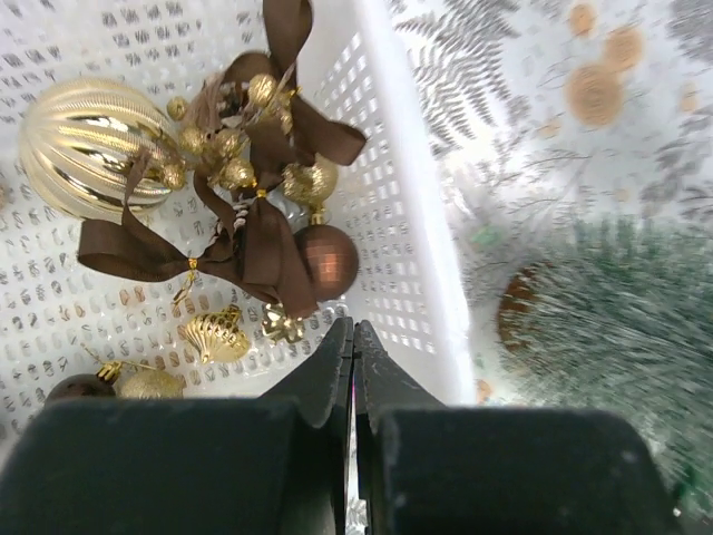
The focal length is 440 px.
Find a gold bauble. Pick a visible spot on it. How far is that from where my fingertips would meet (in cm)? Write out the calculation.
Where the fingertips would meet: pixel (352, 328), depth ≈ 14.9 cm
Gold bauble: pixel (308, 186), depth ≈ 25.8 cm
Forward = object depth − fingertip depth = 25.8 − 14.9 = 10.9 cm
Right of the fingertips ≈ -2.8 cm
Down from the fingertips ≈ -7.0 cm
Total distance = √(forward² + right² + down²) = √(10.9² + (-2.8)² + (-7.0)²) = 13.3 cm
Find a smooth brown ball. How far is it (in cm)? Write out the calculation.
Position in the image: (328, 251)
Edges: (318, 225), (343, 293)
Apparent size = √((343 − 318)² + (293 − 225)²) = 72 px
Real size ≈ 4.3 cm
Distance = focal length × real size ÷ apparent size = 440 × 4.3 ÷ 72 = 26.3 cm
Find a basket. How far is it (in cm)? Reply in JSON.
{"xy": [159, 47], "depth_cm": 28.0}
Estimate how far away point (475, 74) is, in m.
0.31
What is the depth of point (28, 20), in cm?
27.0
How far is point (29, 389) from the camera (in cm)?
27.7
